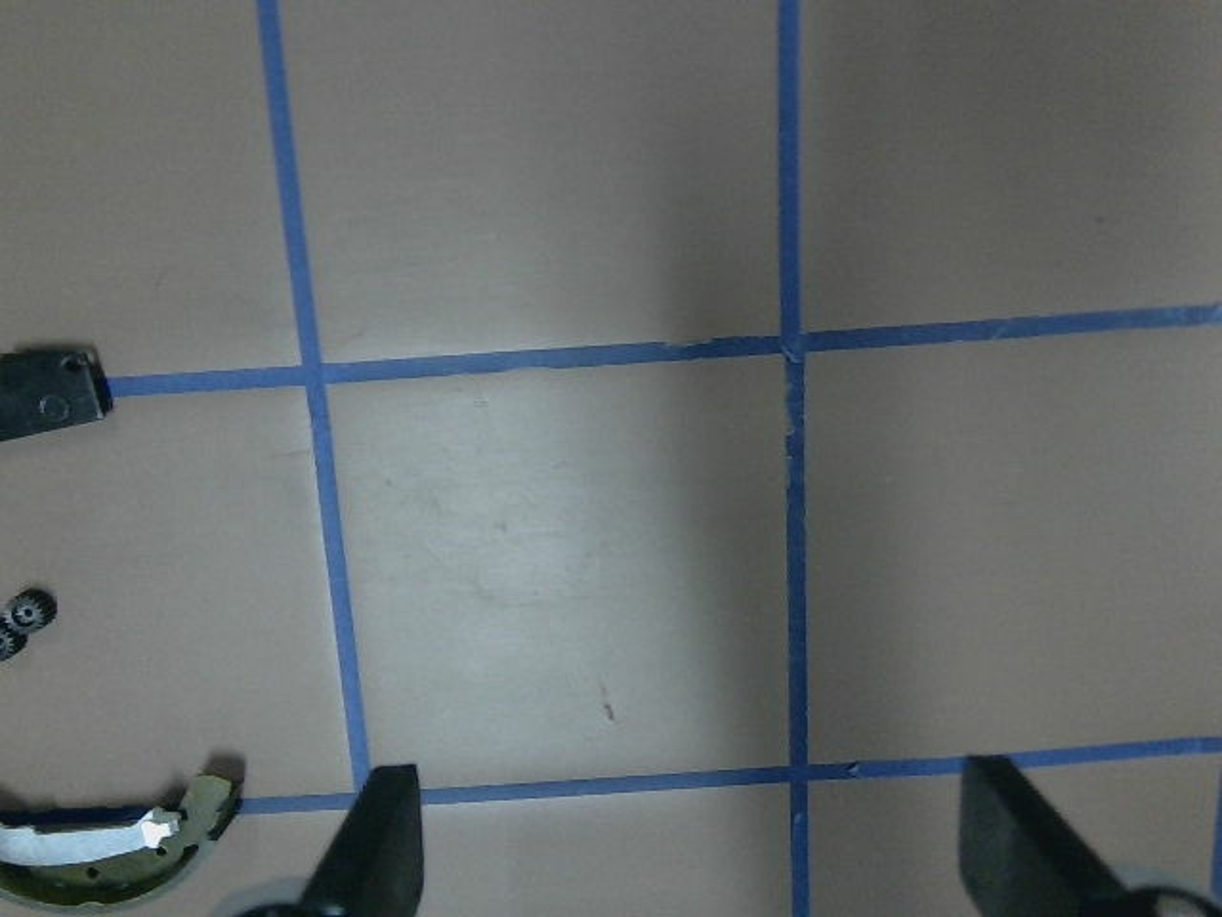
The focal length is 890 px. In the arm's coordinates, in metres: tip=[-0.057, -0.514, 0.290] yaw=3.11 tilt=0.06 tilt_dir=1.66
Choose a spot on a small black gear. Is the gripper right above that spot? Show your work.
Small black gear: at (27, 612)
Where the gripper would land: (639, 475)
Offset right in the picture ≈ -0.322 m
Offset up in the picture ≈ -0.065 m
Picture right, in the arm's axes = (cos(yaw), sin(yaw)) = (cos(3.11), sin(3.11)) = (-1.000, 0.032)
Picture up, in the arm's axes = (-sin(yaw), cos(yaw)) = (-0.032, -1.000)
Move = offset right × picture right + offset up × picture up = -0.322 × (-1.000, 0.032) + (-0.065) × (-0.032, -1.000) = (0.324, 0.055) m
Target = tip + move = (-0.057, -0.514) + (0.324, 0.055) = (0.267, -0.459) m
Distance to move = √(0.324² + 0.055²) = 0.329 m
Lined up (within 0.02 m)? 0.329 ≥ 0.02, so no
